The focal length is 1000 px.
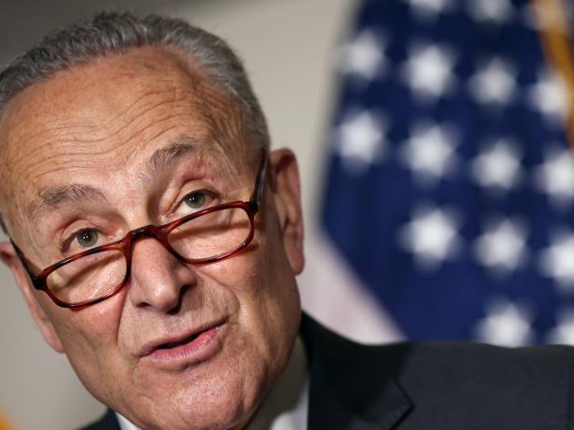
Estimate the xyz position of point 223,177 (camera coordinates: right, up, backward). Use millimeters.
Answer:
(-111, 66, -1760)

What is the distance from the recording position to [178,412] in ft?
5.35

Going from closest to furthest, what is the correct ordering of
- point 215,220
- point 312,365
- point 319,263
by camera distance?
point 215,220 → point 312,365 → point 319,263

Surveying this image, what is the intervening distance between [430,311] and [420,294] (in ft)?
0.25

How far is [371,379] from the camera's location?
200 centimetres

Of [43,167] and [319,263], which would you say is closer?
[43,167]

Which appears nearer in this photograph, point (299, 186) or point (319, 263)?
point (299, 186)

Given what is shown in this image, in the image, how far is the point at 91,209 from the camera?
1676 mm

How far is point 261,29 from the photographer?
4.16 m

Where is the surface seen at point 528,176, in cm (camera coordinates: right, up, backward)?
(90, 14, -373)

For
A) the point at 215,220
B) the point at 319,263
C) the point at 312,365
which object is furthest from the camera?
the point at 319,263

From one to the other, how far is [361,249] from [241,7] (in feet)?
3.86

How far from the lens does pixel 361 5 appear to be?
3968mm

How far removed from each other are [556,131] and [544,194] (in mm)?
239

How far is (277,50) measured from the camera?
4.12 meters

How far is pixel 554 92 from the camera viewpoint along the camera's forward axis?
3763mm

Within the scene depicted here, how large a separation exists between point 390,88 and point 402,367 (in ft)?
6.79

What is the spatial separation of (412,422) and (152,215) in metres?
0.65

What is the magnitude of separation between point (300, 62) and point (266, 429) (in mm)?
2444

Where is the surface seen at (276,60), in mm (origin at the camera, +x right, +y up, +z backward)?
(-44, 641, -4121)

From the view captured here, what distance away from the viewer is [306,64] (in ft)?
13.4

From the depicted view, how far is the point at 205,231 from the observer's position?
5.58ft
